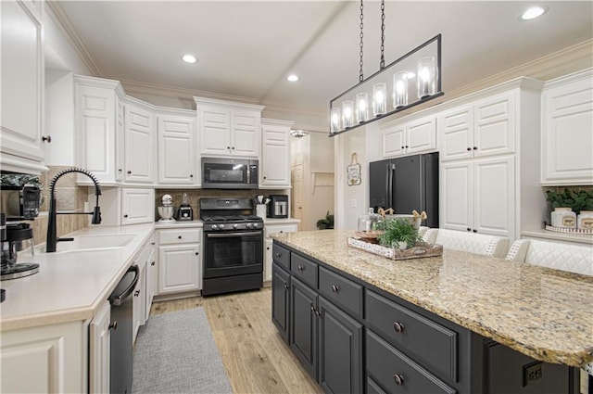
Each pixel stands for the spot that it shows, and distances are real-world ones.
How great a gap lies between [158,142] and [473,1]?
136 inches

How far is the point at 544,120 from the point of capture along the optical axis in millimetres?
2832

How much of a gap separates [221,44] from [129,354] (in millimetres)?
2660

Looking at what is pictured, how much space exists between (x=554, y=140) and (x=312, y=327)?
292 cm

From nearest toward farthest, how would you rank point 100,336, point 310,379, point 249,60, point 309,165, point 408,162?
1. point 100,336
2. point 310,379
3. point 249,60
4. point 408,162
5. point 309,165

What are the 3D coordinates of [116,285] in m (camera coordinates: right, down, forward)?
(-0.81, 0.39, 1.27)

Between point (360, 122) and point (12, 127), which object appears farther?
point (360, 122)

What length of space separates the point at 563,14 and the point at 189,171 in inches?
157

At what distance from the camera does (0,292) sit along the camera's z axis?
3.33 ft

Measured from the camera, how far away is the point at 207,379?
1.97 metres

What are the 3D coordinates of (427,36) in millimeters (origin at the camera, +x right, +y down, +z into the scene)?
(1220, -1491, 2648)

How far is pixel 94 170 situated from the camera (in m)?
2.78

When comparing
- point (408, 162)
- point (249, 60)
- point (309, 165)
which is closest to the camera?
point (249, 60)

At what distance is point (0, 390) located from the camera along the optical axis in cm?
86

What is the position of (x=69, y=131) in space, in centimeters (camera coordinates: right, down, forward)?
(-208, -60, 261)

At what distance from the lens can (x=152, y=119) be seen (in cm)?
348

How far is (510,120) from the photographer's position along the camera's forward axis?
280 centimetres

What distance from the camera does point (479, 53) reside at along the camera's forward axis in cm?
294

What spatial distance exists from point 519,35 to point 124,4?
11.2 feet

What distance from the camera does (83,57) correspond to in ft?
9.67

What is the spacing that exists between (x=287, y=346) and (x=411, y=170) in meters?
2.60

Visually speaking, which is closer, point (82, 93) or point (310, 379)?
point (310, 379)

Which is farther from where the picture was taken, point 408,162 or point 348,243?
point 408,162
